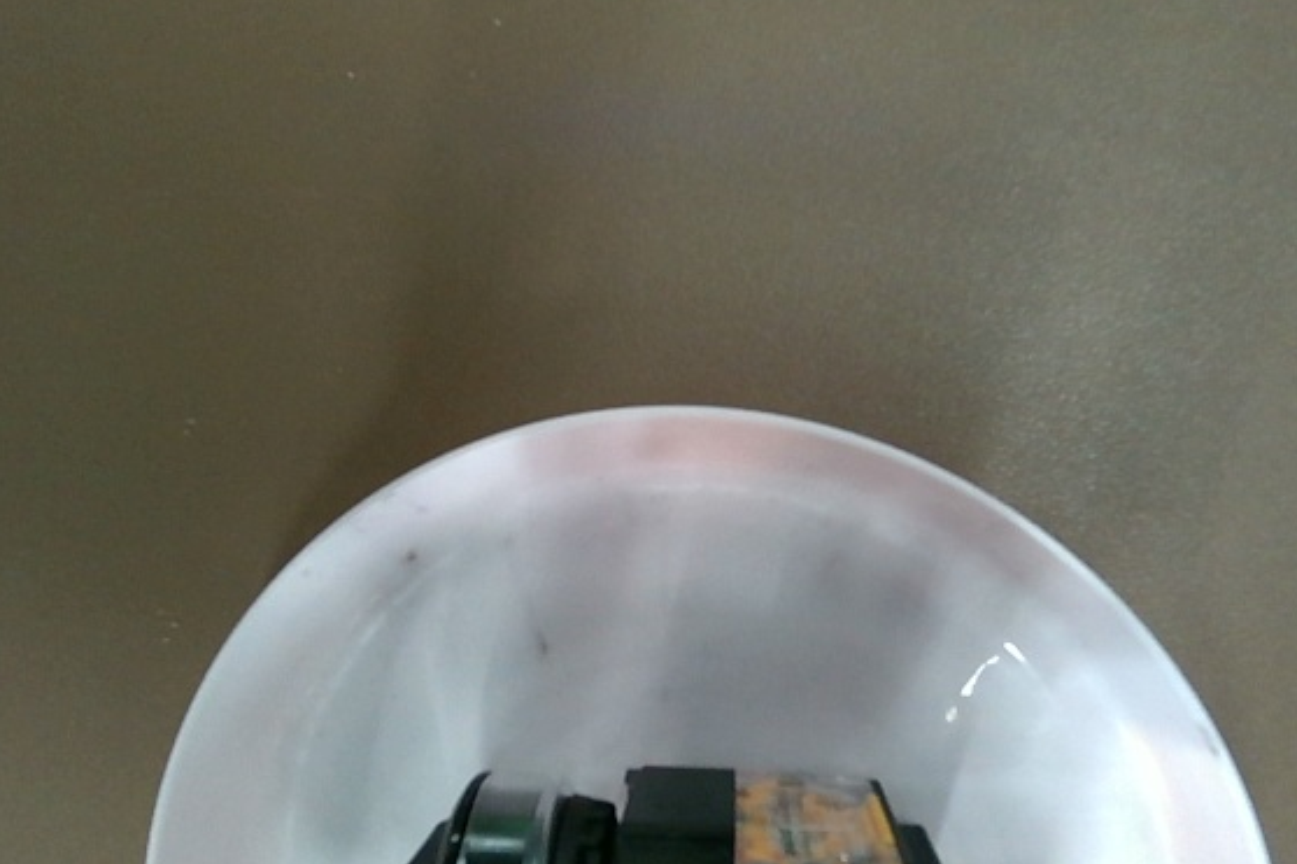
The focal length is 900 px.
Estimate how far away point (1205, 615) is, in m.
0.150
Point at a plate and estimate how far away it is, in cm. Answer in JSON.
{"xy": [585, 597], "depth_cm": 16.0}
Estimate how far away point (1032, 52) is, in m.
0.146
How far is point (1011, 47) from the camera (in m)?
0.147
